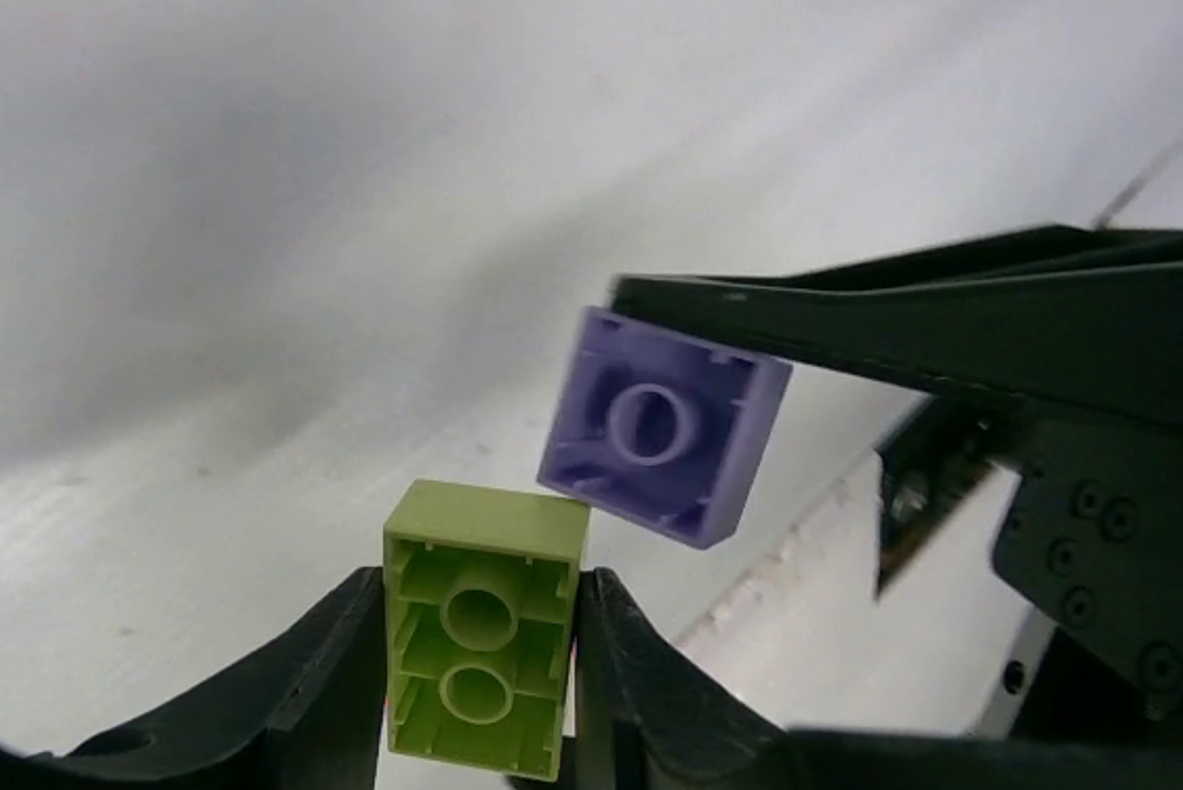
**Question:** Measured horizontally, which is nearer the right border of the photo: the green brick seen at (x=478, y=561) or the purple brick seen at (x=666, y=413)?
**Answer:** The purple brick.

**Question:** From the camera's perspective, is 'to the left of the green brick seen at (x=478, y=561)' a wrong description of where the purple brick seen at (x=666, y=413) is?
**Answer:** Yes.

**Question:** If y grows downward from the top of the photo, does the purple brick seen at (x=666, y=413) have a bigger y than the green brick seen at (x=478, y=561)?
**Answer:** No.

